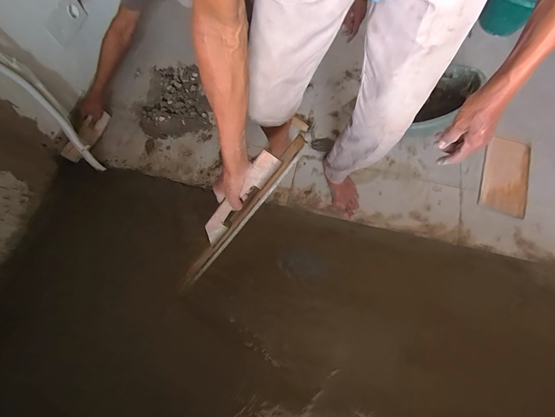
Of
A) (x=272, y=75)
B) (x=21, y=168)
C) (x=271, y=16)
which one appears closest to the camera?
(x=271, y=16)

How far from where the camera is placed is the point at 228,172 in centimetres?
53.5

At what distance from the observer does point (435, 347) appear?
0.843 metres

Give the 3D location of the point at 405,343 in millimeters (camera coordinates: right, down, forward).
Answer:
(406, 426, 834)

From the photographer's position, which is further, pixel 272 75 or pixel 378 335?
pixel 378 335

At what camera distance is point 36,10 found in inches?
32.04

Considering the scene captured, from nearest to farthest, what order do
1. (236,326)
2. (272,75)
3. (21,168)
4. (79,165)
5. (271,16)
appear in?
1. (271,16)
2. (272,75)
3. (236,326)
4. (21,168)
5. (79,165)

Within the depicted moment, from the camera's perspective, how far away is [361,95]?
1.835ft

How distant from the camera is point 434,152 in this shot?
1.001 m

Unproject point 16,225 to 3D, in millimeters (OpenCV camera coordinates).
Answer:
(-876, 57, 882)

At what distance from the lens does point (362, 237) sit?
0.900 meters

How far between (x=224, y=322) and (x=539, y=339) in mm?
958

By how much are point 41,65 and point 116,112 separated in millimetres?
255

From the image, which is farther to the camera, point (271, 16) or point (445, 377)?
point (445, 377)

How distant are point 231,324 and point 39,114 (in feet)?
3.176

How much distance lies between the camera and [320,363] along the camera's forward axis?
2.568ft

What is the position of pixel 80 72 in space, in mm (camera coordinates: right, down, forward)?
(-752, -518, 1003)

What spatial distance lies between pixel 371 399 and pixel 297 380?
0.219 m

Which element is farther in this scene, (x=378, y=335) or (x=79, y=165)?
(x=79, y=165)

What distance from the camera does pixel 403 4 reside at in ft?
1.301

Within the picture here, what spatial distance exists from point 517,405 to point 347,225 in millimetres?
712

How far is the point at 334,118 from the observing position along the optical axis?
3.574 feet

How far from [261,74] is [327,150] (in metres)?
0.531
